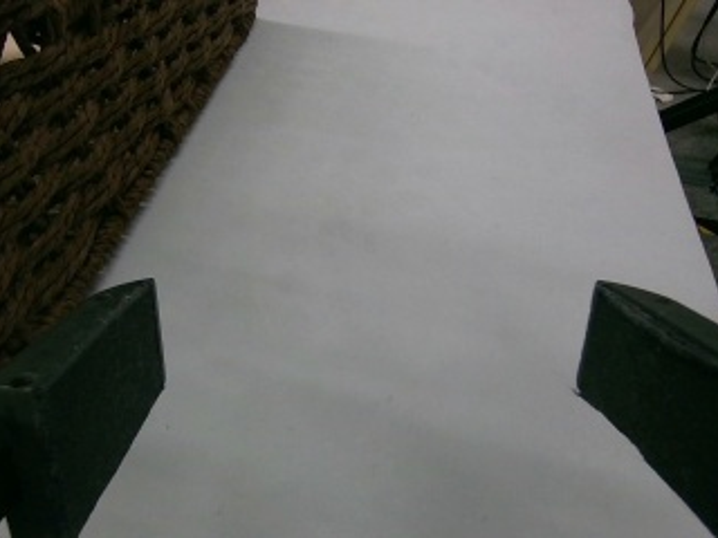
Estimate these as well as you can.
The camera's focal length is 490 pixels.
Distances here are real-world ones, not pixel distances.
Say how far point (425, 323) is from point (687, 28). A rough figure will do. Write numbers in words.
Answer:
one hundred fifty-five centimetres
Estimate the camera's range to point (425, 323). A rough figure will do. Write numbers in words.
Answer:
fifteen centimetres
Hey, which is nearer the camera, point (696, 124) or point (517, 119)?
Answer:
point (517, 119)
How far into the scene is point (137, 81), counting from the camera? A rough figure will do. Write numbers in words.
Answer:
sixteen centimetres
